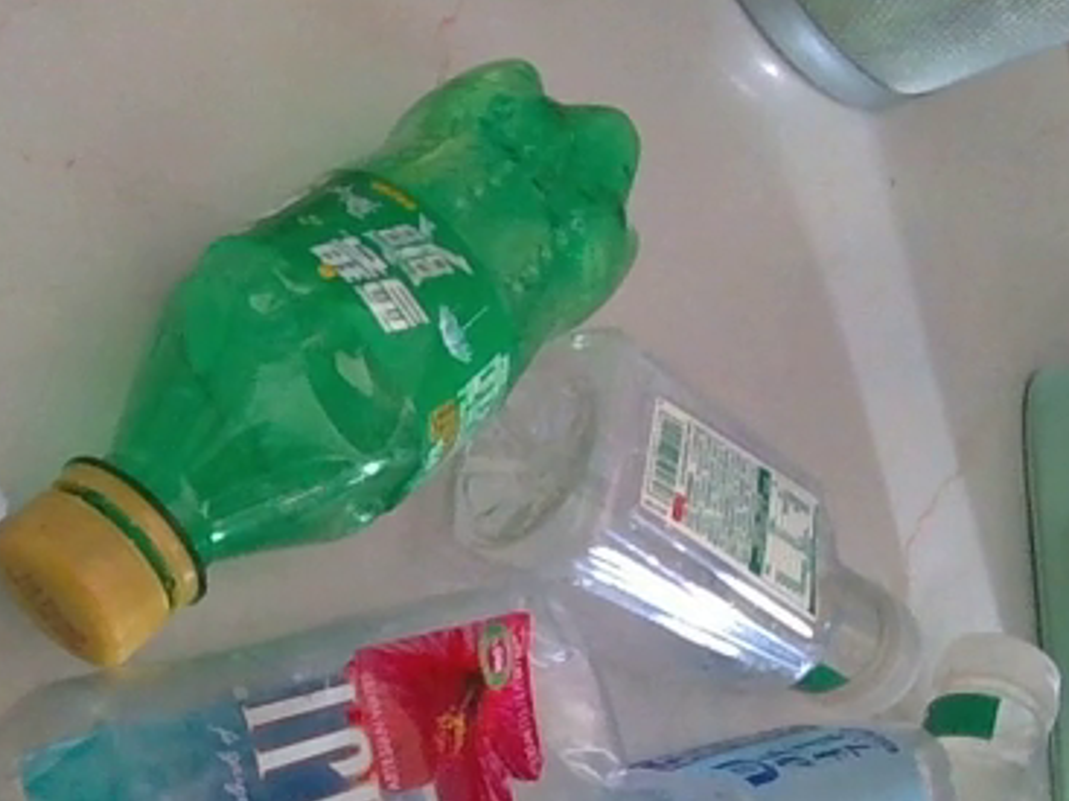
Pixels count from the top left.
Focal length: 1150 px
How broad is the green bottle?
=> 5.7 cm.
Checking: how far is the green bottle from my camera right now?
=> 20.2 cm.
